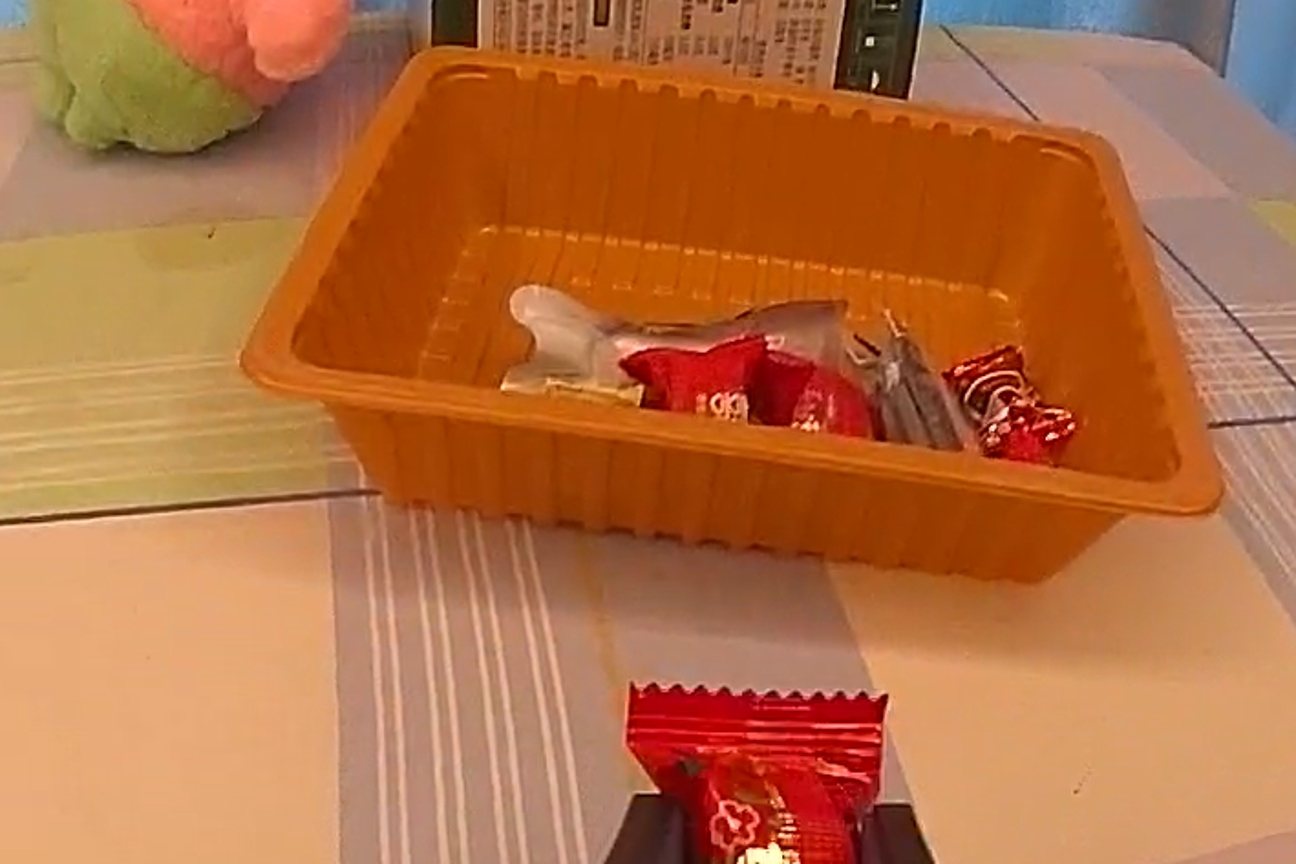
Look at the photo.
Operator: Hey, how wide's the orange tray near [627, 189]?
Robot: approximately 0.273 meters
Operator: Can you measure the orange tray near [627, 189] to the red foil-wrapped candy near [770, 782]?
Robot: approximately 0.397 meters
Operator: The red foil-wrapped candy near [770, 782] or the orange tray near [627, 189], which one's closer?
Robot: the red foil-wrapped candy
